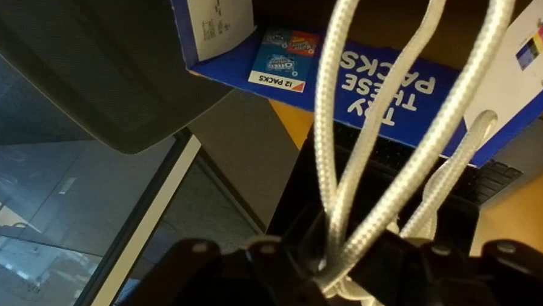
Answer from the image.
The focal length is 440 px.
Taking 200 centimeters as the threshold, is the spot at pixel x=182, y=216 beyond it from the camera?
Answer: Yes
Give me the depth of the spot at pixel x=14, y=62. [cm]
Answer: Approximately 55.1 centimeters.
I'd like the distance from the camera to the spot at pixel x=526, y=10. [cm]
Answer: 30.6 centimeters or so.
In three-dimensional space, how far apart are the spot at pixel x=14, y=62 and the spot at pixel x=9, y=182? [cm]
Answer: My estimate is 345.3 centimeters.
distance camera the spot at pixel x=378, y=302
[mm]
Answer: The depth is 134 millimeters.
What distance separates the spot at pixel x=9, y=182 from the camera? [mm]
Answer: About 3483 millimeters from the camera.
